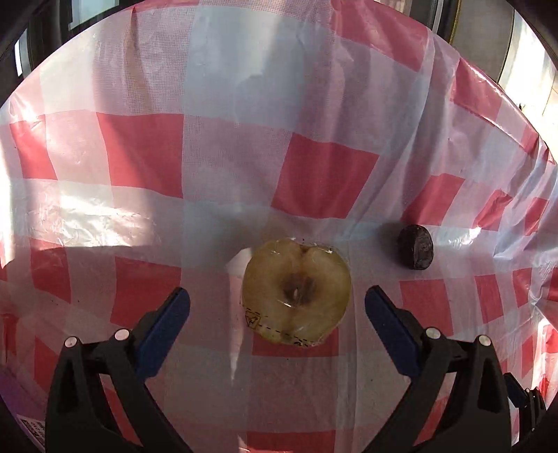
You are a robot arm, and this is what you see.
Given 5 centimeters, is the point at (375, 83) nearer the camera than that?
No.
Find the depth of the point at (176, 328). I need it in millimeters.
Somewhere near 84 millimeters.
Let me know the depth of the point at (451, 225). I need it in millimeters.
Depth: 160 millimeters.
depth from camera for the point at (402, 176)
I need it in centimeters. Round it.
I'd estimate 12 centimeters.
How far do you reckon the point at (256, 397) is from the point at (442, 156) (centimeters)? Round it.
It's about 20 centimeters.
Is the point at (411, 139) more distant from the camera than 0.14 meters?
No.
